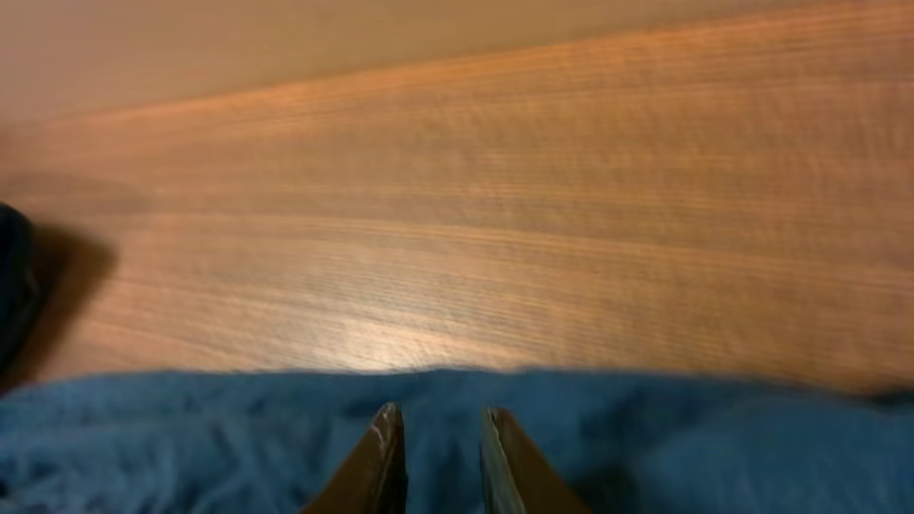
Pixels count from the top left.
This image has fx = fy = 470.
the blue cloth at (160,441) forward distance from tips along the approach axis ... 0.074 metres
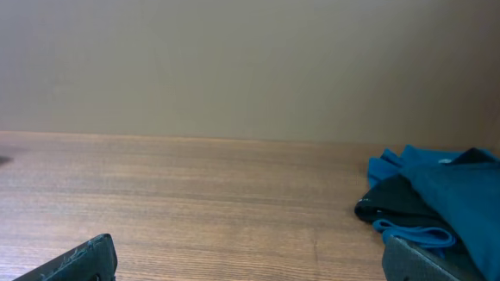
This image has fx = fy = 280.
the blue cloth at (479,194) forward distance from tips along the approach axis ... 0.253 metres
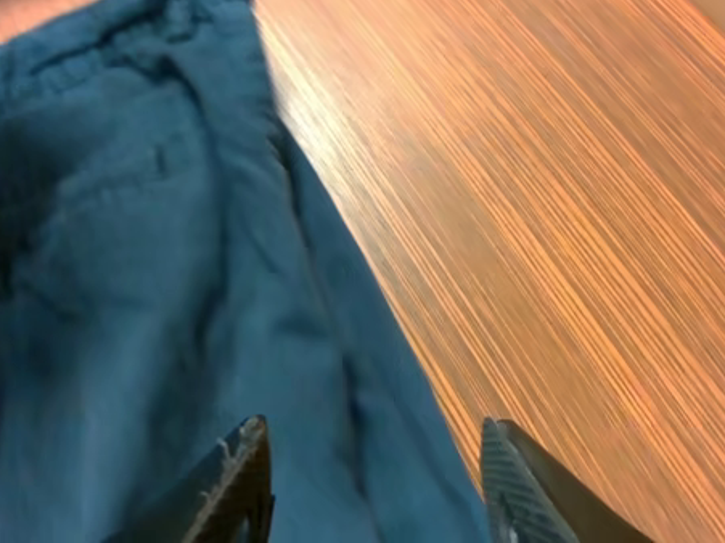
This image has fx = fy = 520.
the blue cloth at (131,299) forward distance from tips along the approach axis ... 0.089 metres
